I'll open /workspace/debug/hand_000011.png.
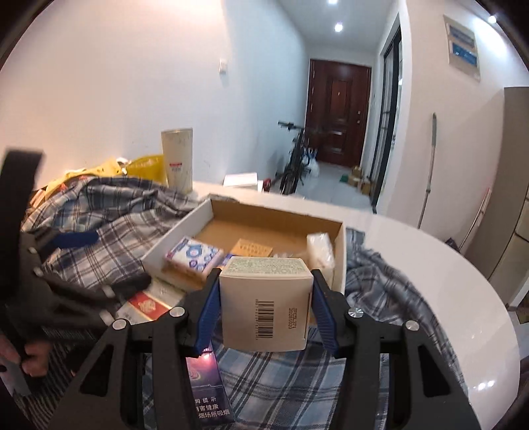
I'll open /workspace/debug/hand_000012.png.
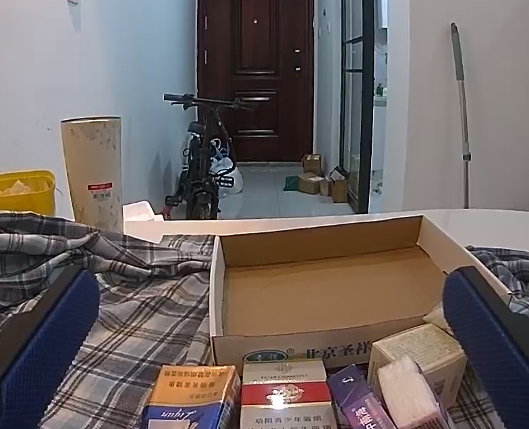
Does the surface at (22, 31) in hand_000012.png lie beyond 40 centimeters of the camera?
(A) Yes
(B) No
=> (A)
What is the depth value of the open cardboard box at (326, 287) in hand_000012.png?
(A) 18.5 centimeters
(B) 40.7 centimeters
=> (B)
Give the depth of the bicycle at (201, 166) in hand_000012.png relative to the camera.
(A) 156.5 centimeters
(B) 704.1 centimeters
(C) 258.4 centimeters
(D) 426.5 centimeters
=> (C)
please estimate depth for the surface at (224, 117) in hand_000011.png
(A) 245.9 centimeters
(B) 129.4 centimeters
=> (B)
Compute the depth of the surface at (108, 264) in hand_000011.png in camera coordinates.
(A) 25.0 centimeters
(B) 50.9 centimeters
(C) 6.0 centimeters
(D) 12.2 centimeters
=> (A)
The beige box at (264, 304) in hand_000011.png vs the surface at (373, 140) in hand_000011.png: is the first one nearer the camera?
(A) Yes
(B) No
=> (A)
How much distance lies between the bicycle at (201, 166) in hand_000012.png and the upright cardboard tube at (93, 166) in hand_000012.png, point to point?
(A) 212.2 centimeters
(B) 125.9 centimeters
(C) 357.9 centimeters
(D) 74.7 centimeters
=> (A)
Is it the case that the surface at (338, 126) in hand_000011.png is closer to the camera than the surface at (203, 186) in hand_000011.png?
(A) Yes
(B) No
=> (B)
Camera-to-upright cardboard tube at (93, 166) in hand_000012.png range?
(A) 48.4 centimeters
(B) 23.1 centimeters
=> (A)
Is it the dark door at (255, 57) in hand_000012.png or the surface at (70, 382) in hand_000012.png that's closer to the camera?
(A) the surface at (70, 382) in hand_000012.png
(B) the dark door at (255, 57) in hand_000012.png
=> (A)
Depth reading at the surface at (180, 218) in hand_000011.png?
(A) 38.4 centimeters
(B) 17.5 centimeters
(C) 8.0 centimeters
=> (A)
